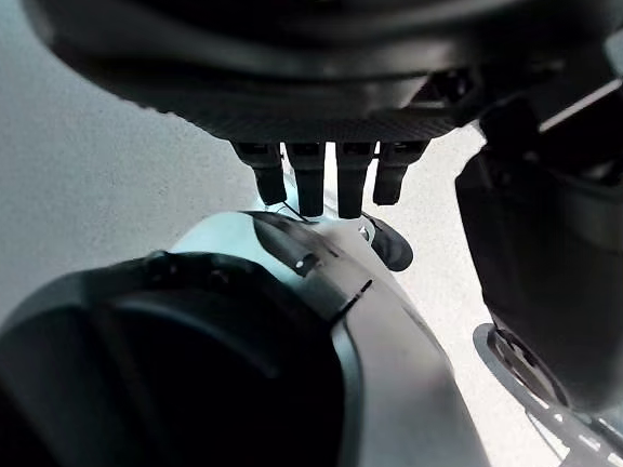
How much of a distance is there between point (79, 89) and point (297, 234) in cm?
65.8

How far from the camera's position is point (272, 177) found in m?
0.140

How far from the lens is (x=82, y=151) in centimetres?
60.9

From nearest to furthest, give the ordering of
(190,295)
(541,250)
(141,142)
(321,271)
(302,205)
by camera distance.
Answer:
(541,250) → (190,295) → (321,271) → (302,205) → (141,142)

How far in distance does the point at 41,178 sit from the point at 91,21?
736 millimetres

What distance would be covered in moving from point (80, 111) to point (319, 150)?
652mm

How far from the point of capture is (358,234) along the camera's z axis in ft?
0.576

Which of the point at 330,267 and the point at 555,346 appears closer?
the point at 555,346

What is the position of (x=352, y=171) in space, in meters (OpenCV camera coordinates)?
(0.016, -0.024, 0.128)

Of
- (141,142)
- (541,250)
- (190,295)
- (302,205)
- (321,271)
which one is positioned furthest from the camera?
(141,142)

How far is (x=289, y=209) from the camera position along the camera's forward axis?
0.178 metres

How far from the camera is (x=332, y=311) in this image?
10.3cm

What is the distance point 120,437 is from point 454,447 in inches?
3.11

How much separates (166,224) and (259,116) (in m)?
0.587

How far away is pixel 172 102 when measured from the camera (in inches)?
2.34

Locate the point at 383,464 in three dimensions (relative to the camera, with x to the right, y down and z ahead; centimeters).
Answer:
(1.6, 5.2, 7.0)

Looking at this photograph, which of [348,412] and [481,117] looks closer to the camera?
[481,117]

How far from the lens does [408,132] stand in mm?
71

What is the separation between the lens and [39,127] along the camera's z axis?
0.616 m

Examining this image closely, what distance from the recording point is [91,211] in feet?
2.015

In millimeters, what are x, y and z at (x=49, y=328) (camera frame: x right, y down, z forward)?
(-42, 15, 55)

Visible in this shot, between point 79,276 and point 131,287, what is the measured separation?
1.2 cm

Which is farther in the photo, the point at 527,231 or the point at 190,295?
the point at 190,295
